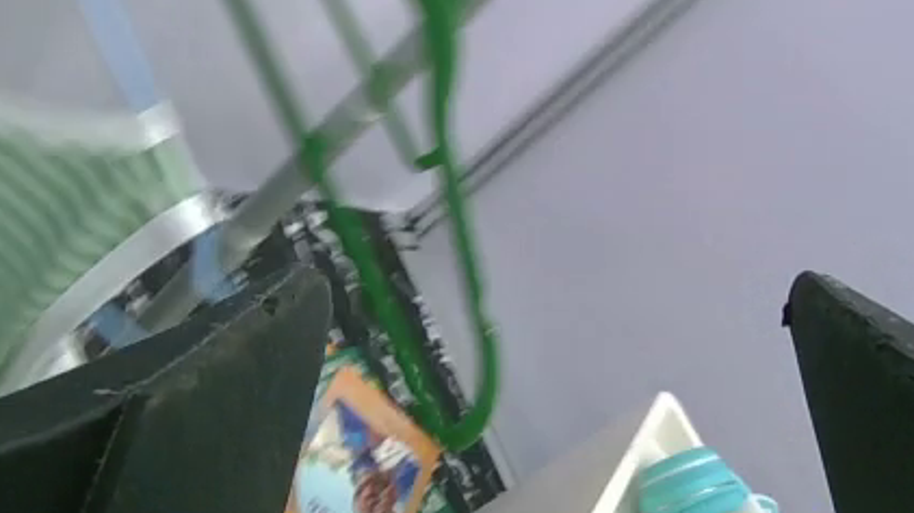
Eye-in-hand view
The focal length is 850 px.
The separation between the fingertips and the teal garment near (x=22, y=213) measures 0.23m.
